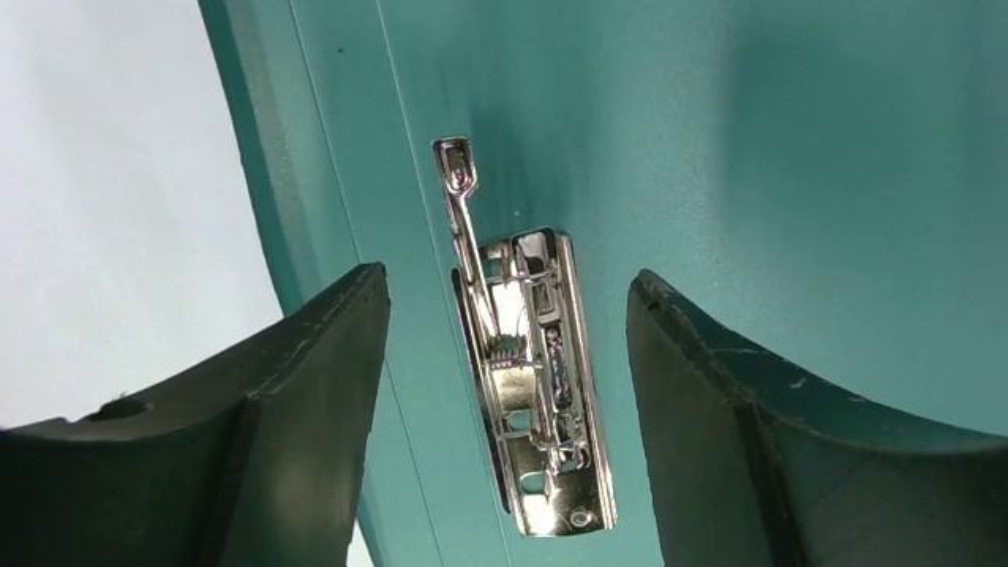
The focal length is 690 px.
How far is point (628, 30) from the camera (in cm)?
17.0
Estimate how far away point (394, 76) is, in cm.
17.3
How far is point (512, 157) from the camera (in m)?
0.179
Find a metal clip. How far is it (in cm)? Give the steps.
Location: (515, 278)
Endpoints: (466, 343), (583, 324)
Apparent span = √((583 - 466)² + (343 - 324)²) = 119 px
Real span ≈ 3.3 cm
Distance = focal length · real span / apparent span = 690 · 3.3 / 119 = 19.1 cm
